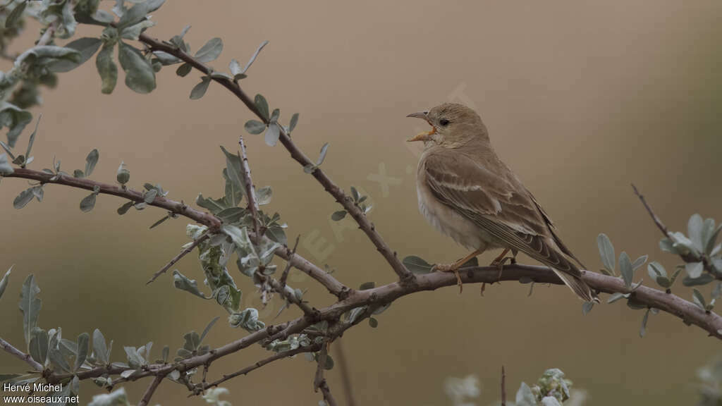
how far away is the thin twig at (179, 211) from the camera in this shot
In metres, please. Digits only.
0.528
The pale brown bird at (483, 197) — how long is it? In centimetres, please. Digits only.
16.5
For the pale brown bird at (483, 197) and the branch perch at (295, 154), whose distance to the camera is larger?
pale brown bird
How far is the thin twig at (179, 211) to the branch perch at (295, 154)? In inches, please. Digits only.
2.4
